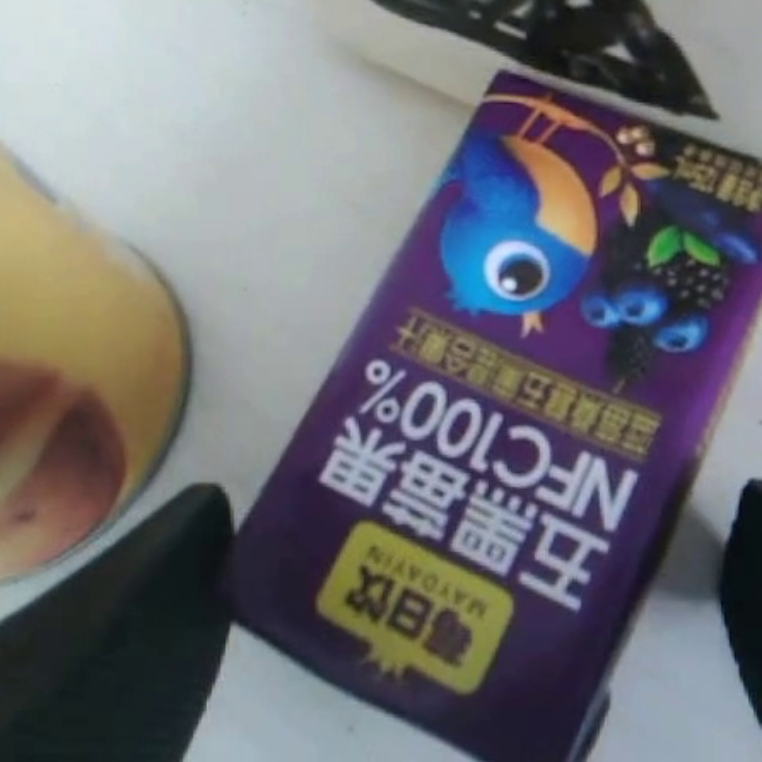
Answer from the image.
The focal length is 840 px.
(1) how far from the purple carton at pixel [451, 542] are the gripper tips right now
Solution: 0.023 meters
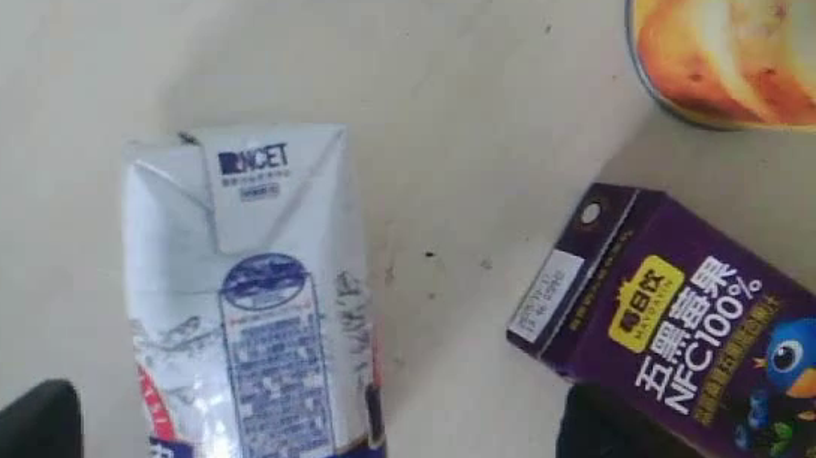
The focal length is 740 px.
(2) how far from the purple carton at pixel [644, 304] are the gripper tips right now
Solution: 0.100 meters
